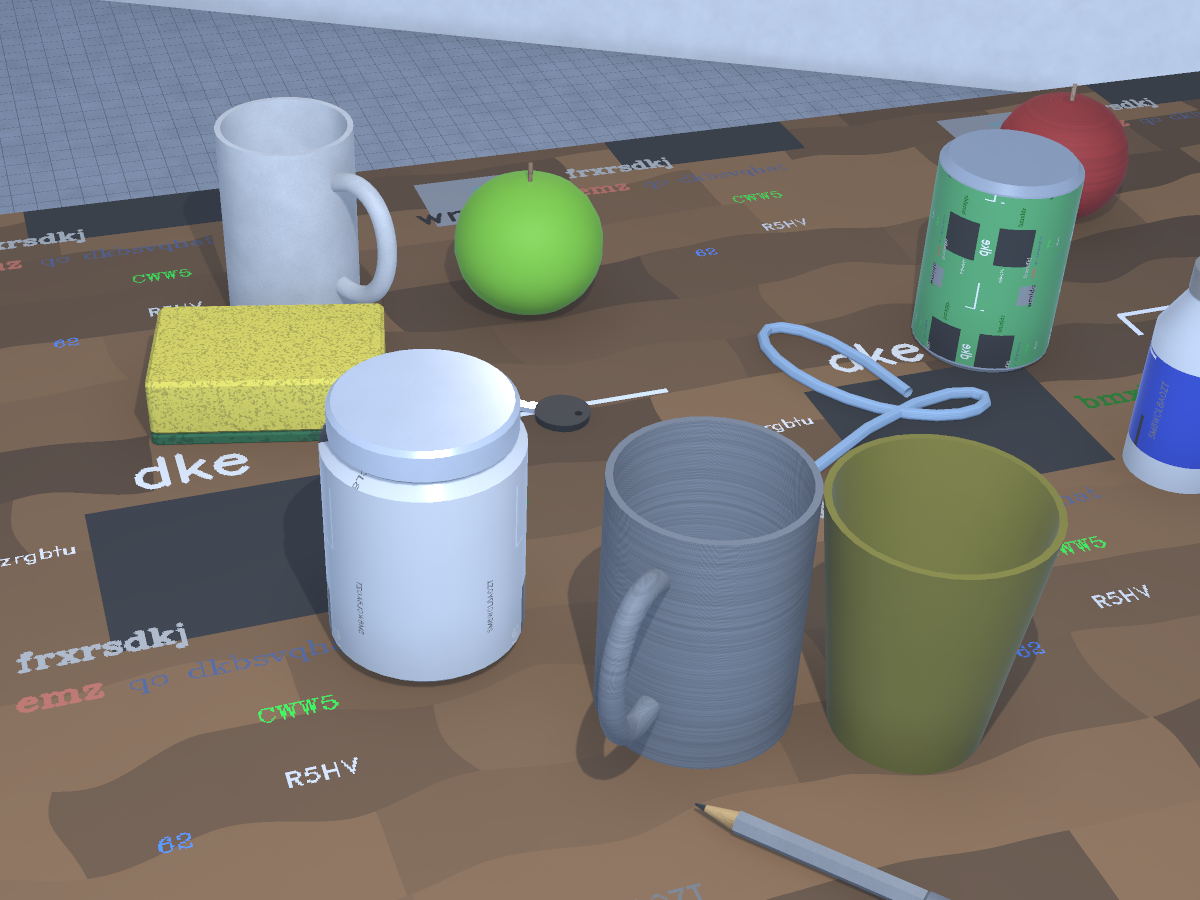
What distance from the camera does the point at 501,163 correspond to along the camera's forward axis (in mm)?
1131

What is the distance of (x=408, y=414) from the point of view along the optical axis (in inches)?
27.18

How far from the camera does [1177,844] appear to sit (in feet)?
2.239

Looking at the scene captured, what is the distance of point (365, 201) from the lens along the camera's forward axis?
89.9 cm

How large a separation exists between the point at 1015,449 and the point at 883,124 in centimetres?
37.8

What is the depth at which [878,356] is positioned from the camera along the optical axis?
0.961 meters

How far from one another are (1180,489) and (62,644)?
52.4 centimetres

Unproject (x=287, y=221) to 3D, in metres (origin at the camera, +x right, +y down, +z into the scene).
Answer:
(-0.159, -0.116, 0.908)

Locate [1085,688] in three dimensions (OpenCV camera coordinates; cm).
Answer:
(20.4, 10.0, 75.2)

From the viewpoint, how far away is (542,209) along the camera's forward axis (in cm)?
93.6

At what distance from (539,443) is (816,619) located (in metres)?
0.178

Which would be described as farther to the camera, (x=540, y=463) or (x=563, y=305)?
(x=563, y=305)

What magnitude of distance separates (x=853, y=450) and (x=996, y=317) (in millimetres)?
266

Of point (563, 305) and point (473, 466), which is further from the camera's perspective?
point (563, 305)

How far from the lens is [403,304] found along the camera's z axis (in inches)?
38.79

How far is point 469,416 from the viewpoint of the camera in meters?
0.691

